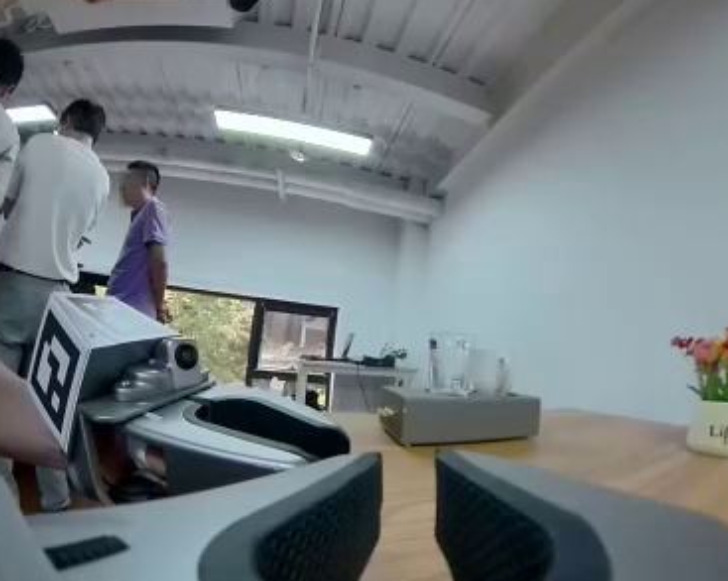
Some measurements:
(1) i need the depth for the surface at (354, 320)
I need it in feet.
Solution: I'd estimate 11.8 feet.
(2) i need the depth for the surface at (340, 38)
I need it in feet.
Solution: I'd estimate 6.1 feet.
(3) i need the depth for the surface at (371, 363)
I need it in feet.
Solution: I'd estimate 8.0 feet.
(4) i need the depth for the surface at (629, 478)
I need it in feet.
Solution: I'd estimate 0.7 feet.
